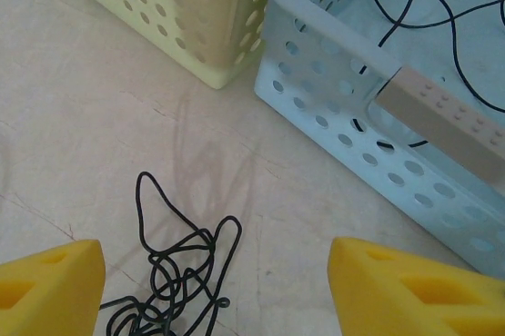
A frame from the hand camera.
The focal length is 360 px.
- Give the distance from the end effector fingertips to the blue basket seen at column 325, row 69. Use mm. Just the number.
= 96
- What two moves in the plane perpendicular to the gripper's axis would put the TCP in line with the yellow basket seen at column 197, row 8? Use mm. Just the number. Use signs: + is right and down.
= [-8, -47]
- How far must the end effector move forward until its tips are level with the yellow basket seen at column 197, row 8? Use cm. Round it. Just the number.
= 11
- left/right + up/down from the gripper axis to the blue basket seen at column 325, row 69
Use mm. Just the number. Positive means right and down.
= [47, -26]
